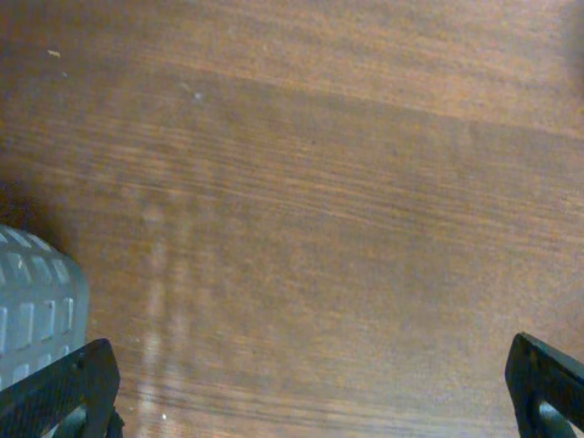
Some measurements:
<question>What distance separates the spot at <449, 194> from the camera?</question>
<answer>Around 32 centimeters</answer>
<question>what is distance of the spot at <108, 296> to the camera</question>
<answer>Around 32 centimeters</answer>
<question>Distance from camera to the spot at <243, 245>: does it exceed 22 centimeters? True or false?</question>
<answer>True</answer>
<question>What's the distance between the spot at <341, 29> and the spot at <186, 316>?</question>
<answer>Around 27 centimeters</answer>
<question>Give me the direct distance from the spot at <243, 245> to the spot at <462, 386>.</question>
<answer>Around 21 centimeters</answer>
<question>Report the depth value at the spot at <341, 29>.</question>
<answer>Around 34 centimeters</answer>
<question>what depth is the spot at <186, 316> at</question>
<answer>Around 32 centimeters</answer>
